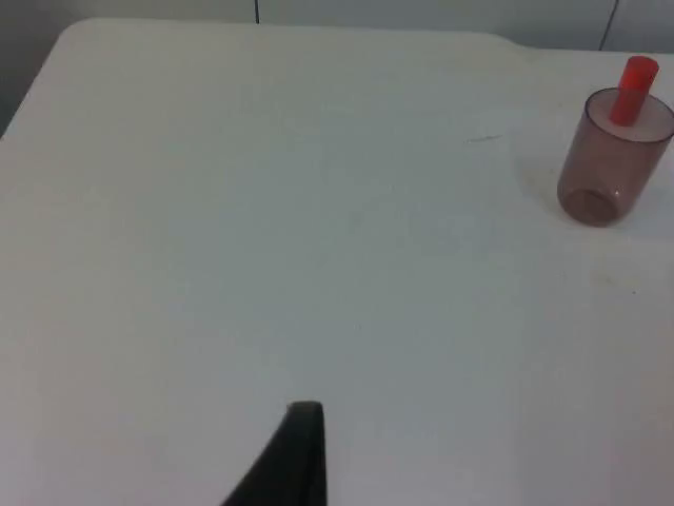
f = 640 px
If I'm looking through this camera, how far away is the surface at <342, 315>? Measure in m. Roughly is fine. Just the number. 0.49
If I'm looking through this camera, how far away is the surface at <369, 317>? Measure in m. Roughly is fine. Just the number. 0.49
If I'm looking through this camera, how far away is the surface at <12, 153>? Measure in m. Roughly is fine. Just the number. 0.60
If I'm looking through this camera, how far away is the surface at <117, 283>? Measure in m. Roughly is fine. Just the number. 0.50
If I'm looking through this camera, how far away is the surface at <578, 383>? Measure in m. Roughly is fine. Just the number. 0.46
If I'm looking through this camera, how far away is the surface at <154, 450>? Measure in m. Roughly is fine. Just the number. 0.41
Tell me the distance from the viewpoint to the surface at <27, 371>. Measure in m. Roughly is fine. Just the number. 0.45
